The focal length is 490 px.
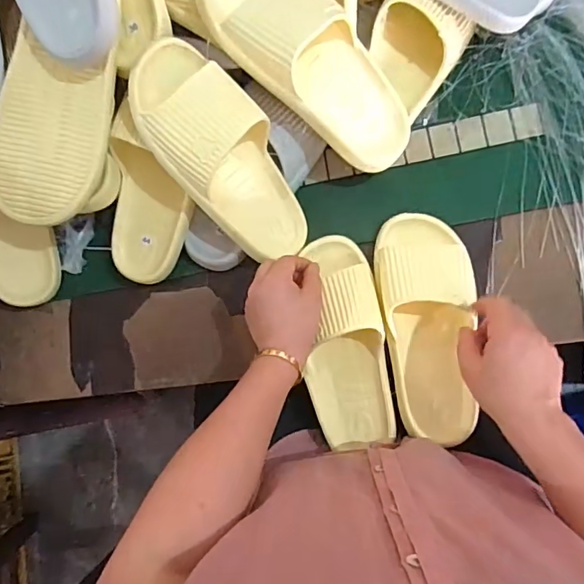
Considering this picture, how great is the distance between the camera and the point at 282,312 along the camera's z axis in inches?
18.79

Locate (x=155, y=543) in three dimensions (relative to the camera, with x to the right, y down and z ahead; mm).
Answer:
(-98, 179, 339)

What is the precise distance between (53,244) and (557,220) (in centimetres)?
58.8

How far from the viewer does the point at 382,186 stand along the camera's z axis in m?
0.590

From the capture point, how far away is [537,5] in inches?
21.30

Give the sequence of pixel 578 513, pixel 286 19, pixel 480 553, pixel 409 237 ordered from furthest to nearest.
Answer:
pixel 409 237
pixel 286 19
pixel 578 513
pixel 480 553

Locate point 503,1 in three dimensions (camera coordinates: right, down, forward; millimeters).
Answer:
(227, -312, 555)

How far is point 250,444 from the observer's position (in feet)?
1.362

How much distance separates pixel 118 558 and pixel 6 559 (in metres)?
0.843

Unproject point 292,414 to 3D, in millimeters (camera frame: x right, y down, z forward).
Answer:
(0, 148, 585)

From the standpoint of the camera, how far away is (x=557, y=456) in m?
0.395

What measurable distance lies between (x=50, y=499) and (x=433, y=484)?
1.067 meters

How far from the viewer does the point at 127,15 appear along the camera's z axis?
0.523 m

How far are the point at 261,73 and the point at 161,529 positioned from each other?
16.94 inches

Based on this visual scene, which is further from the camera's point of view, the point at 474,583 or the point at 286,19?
the point at 286,19

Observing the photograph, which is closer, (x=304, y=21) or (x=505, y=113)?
(x=304, y=21)

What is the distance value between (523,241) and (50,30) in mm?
521

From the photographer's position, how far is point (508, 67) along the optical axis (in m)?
0.584

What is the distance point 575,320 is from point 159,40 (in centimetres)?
51.9

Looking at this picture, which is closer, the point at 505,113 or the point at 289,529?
the point at 289,529

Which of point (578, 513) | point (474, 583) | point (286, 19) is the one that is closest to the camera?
point (474, 583)

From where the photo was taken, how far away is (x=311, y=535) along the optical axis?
0.329 metres

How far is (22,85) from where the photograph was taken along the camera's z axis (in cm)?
49.0
